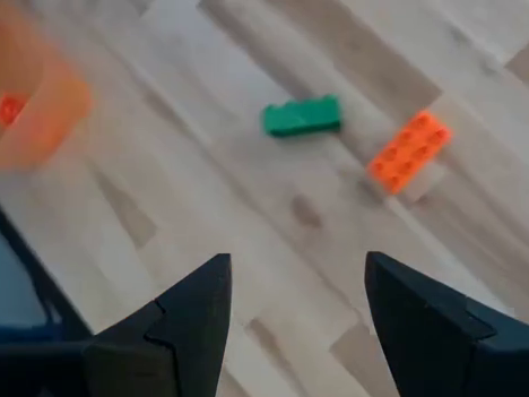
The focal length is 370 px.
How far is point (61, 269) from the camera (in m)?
0.400
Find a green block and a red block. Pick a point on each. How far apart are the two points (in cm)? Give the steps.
Green block: at (301, 117), depth ≈ 30.8 cm
Red block: at (410, 149), depth ≈ 29.0 cm
Difference in the image plane ≈ 9.1 cm
Depth difference = 30.8 - 29.0 = 1.8 cm
Total distance = √(difference in the image plane² + depth difference²) = √(9.1² + 1.8²) = 9.3 cm
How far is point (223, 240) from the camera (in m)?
0.350
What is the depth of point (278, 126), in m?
0.312
